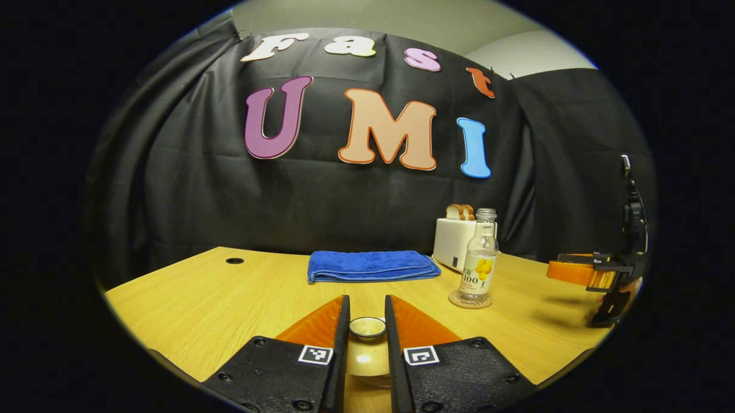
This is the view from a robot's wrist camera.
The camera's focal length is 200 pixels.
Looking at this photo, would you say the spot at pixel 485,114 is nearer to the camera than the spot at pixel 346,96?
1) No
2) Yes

1

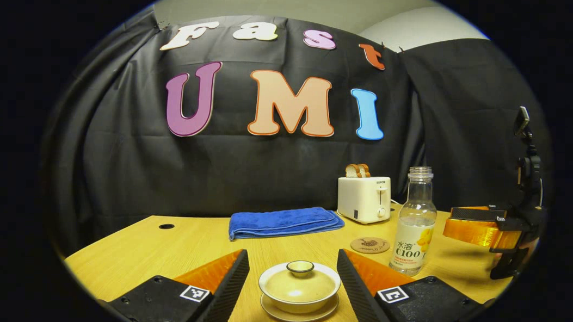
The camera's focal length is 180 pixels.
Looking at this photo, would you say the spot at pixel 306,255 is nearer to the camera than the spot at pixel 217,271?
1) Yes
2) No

2

